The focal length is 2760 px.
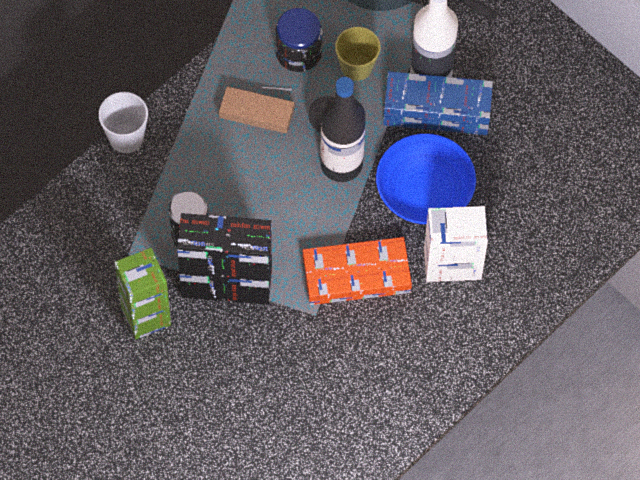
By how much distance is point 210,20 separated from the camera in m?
5.777

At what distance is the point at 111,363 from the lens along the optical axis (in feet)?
15.526

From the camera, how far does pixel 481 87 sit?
487.8cm

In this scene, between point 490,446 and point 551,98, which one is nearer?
point 551,98

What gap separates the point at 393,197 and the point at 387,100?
0.565ft

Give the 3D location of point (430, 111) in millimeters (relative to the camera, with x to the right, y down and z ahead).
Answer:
(195, -226, 4857)

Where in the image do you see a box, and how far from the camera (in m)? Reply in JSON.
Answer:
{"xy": [356, 271], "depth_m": 4.763}

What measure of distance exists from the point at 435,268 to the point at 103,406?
0.617 m

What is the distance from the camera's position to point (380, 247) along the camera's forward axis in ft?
15.689

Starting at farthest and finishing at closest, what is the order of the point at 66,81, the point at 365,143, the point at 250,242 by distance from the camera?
the point at 66,81 → the point at 365,143 → the point at 250,242

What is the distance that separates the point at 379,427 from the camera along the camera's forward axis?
15.386ft

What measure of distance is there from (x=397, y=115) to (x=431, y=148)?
0.275 feet

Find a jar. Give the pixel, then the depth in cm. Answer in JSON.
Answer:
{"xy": [298, 40], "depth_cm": 487.7}

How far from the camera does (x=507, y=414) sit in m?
5.618

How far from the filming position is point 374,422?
4693 millimetres

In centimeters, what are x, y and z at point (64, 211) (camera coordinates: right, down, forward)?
(-44.9, -5.0, 484.9)

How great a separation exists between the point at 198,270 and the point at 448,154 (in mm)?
521

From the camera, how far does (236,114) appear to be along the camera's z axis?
16.070 feet

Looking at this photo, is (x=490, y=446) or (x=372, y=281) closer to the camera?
(x=372, y=281)
